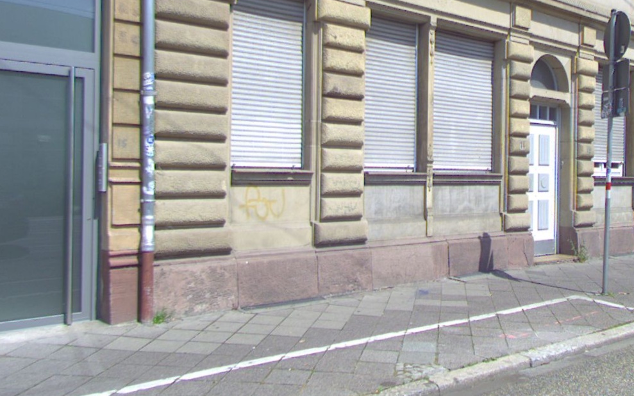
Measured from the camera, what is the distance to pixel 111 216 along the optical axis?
6216 mm

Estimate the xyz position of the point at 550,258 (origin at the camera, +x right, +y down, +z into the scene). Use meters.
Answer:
(3.72, 0.93, 9.82)

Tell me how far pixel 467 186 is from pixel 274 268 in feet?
11.0

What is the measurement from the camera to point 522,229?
954 cm

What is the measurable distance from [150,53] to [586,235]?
768 cm

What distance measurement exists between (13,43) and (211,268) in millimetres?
2649

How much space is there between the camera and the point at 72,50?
243 inches

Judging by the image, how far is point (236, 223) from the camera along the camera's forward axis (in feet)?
22.8

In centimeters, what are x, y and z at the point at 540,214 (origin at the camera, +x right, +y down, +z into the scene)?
(377, 27, 1037)

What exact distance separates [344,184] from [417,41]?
7.81ft

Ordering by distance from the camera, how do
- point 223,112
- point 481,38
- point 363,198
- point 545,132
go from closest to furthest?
point 223,112 → point 363,198 → point 481,38 → point 545,132

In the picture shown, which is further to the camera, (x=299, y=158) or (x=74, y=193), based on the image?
(x=299, y=158)

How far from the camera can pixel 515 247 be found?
9.36 metres

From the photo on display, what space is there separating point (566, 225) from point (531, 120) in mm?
1885

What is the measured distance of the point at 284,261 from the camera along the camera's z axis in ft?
23.5

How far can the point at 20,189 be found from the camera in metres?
6.06

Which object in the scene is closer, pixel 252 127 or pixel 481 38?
pixel 252 127

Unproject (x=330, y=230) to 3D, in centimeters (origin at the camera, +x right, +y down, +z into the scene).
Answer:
(17, 36, 747)

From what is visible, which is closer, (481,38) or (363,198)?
(363,198)

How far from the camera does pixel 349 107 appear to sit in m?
7.56

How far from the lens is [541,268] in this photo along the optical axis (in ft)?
30.6

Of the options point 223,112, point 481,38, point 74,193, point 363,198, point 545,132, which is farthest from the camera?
point 545,132

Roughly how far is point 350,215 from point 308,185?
0.66 meters
